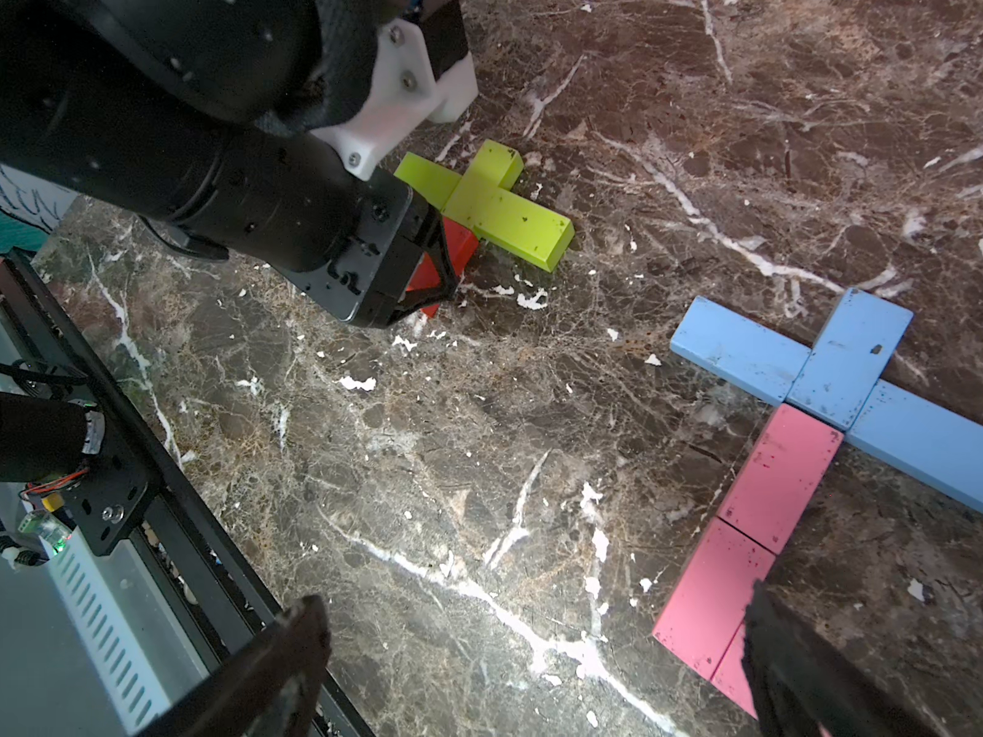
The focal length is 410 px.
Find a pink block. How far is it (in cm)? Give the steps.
Location: (773, 487)
Endpoints: (747, 535), (812, 417)
Size in the image = √((812 − 747)² + (535 − 417)²) = 135 px
Physical size ≈ 6.0 cm
Distance from the camera = focal length × physical size ÷ size in the image = 410 × 6.0 ÷ 135 = 18.2 cm
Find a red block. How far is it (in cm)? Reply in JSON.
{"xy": [462, 241], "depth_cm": 28.0}
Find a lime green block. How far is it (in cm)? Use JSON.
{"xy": [434, 180], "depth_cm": 29.9}
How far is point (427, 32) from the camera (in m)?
0.182
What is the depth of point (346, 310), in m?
0.193
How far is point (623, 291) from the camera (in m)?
0.252
